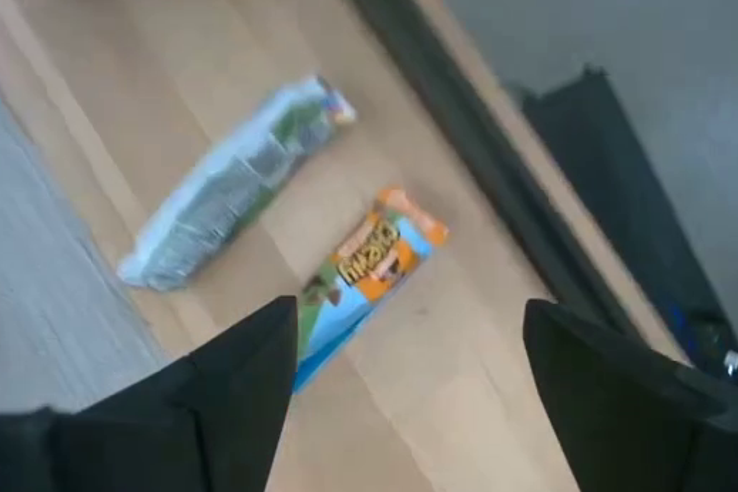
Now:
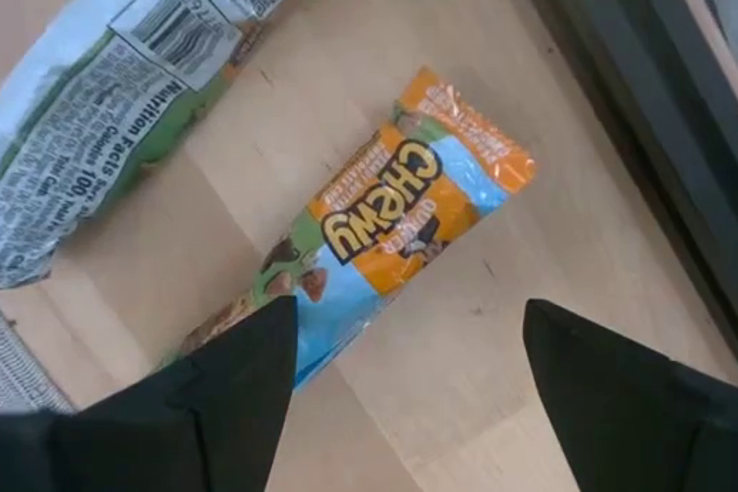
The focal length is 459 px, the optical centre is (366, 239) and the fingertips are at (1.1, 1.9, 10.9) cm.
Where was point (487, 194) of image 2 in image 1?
[424, 247]
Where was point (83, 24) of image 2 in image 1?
[223, 155]
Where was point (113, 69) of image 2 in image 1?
[234, 177]
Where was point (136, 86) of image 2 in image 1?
[243, 186]
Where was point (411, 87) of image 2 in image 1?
[382, 192]
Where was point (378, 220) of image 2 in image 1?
[367, 262]
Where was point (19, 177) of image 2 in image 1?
[183, 230]
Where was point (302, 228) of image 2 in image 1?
[326, 268]
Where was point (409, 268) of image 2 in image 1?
[385, 287]
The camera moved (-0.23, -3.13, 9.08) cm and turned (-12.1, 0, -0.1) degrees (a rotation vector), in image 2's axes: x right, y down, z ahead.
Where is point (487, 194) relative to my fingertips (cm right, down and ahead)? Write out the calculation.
Match in image 1: (424, 247)
Lens distortion: small
Corrected for the turn = (424, 247) rotated by (12.1, 0, 0.1) degrees = (425, 149)
Shift in x = 425 - 487 = -62 px
Pixels from centre = 425 - 366 = 59 px
Depth = (focal length * move right - pixels from centre * move ahead) / shift = (459 * (-0.23) - 59 * 9.08) / (-62) = (-105.57 - 535.72) / (-62) = -641.29 / (-62) = 10.3 cm
Right of the camera = (x - centre x) * depth / focal length = (487 - 366) * 10.3 / 459 = 2.7 cm
Down from the camera = (y - centre y) * depth / focal length = (194 - 239) * 10.3 / 459 = -1.0 cm
From the fingertips = (right, down, depth) - fingertips = (2.7, -1.0, 10.3) - (1.1, 1.9, 10.9) = (1.6, -2.9, -0.6) cm
Between the fingers? no
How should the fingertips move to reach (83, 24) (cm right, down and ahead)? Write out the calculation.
Match in image 1: (223, 155)
Lens distortion: small
Corrected for the turn = (223, 155) rotated by (12.1, 0, 0.1) degrees = (214, 49)
Shift in x = 214 - 83 = 131 px
Pixels from centre = 214 - 366 = -152 px
Depth = (focal length * move right - pixels from centre * move ahead) / shift = (459 * (-0.23) - (-152) * 9.08) / 131 = (-105.57 - (-1380.16)) / 131 = 1274.59 / 131 = 9.7 cm
Right of the camera = (x - centre x) * depth / focal length = (83 - 366) * 9.7 / 459 = -6.0 cm
Down from the camera = (y - centre y) * depth / focal length = (24 - 239) * 9.7 / 459 = -4.5 cm
From the fingertips = (right, down, depth) - fingertips = (-6.0, -4.5, 9.7) - (1.1, 1.9, 10.9) = (-7.1, -6.4, -1.2) cm
Between the fingers? no
